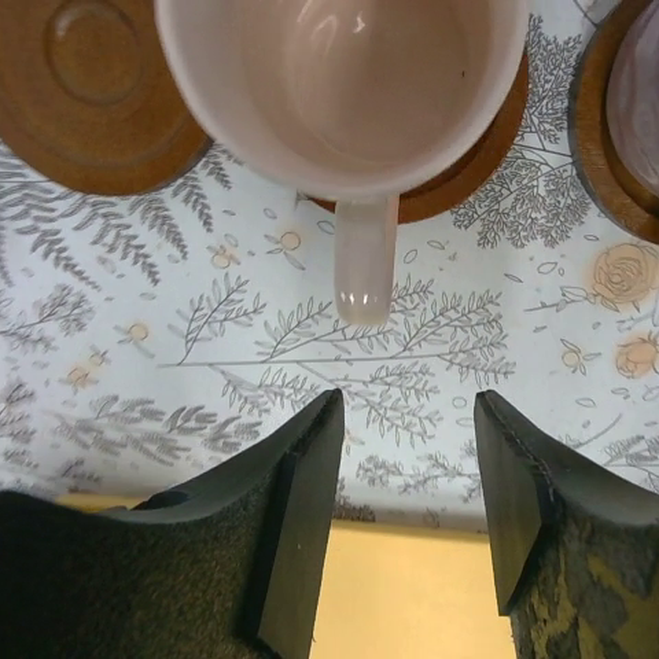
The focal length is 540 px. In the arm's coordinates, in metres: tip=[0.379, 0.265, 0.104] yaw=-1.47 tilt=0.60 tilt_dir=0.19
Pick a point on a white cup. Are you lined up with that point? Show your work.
White cup: at (349, 102)
Spot straight below the gripper: (425, 318)
Offset right in the picture ≈ -0.029 m
Offset up in the picture ≈ 0.090 m
Picture right, in the arm's axes = (cos(yaw), sin(yaw)) = (cos(-1.47), sin(-1.47)) = (0.101, -0.995)
Picture up, in the arm's axes = (-sin(yaw), cos(yaw)) = (0.995, 0.101)
Move = offset right × picture right + offset up × picture up = -0.029 × (0.101, -0.995) + 0.090 × (0.995, 0.101) = (0.087, 0.038) m
Goal = tip + move = (0.379, 0.265) + (0.087, 0.038) = (0.466, 0.303) m
Distance to move = √(0.087² + 0.038²) = 0.095 m
Lined up (within 0.02 m)? 0.095 ≥ 0.02, so no
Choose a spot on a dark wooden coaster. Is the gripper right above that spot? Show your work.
Dark wooden coaster: at (466, 177)
Spot straight below the gripper: (425, 318)
Offset right in the picture ≈ 0.017 m
Offset up in the picture ≈ 0.061 m
Picture right, in the arm's axes = (cos(yaw), sin(yaw)) = (cos(-1.47), sin(-1.47)) = (0.101, -0.995)
Picture up, in the arm's axes = (-sin(yaw), cos(yaw)) = (0.995, 0.101)
Move = offset right × picture right + offset up × picture up = 0.017 × (0.101, -0.995) + 0.061 × (0.995, 0.101) = (0.062, -0.011) m
Goal = tip + move = (0.379, 0.265) + (0.062, -0.011) = (0.441, 0.254) m
Distance to move = √(0.062² + (-0.011)²) = 0.063 m
Lined up (within 0.02 m)? 0.063 ≥ 0.02, so no
